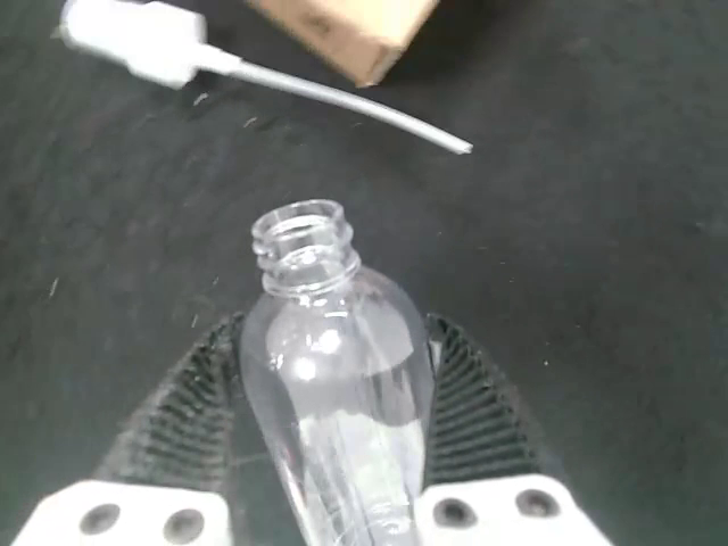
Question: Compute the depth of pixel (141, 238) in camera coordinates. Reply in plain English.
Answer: Pixel (141, 238) sits about 8.0 inches away.

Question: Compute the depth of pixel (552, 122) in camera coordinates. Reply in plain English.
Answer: About 8.4 inches from the camera.

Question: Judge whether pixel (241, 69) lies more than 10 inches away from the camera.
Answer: no

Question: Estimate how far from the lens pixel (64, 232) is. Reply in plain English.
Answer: About 7.9 inches.

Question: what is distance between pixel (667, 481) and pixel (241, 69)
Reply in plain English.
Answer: ~10.0 inches

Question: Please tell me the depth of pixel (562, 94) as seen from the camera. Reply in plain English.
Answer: Close to 8.3 inches.

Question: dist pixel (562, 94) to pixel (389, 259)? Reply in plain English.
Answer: My estimate is 3.8 inches.

